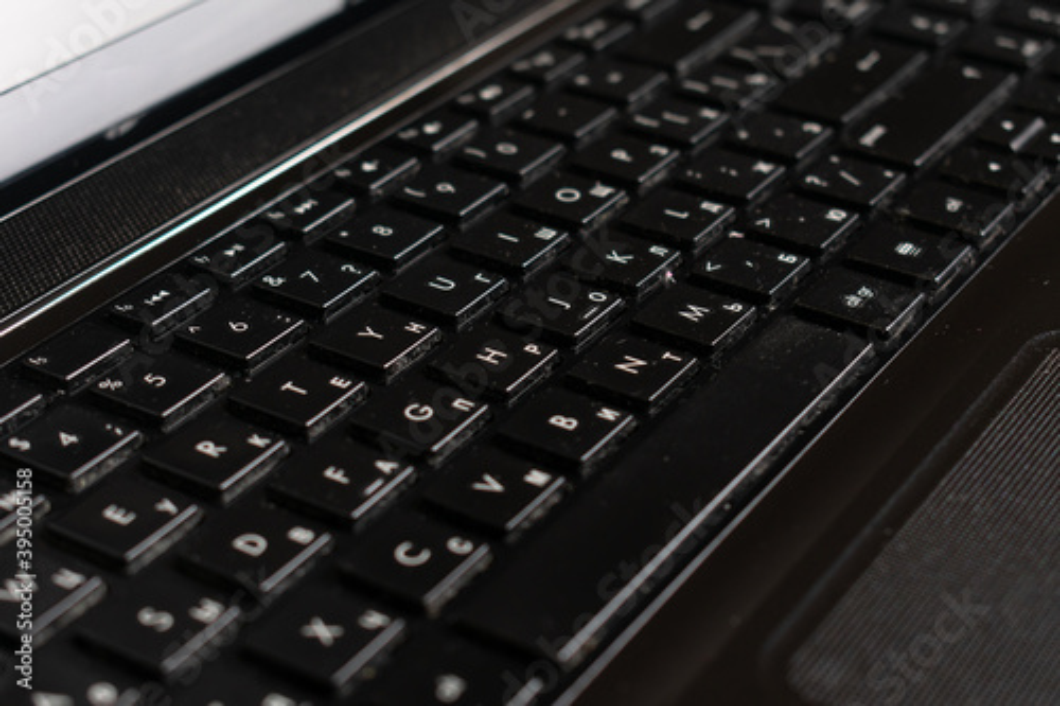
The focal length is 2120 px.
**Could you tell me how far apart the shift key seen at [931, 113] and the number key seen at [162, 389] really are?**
Approx. 14.6 cm

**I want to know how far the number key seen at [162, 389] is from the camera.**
Approx. 29.2 cm

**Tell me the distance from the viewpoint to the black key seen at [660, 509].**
Approx. 27.6 cm

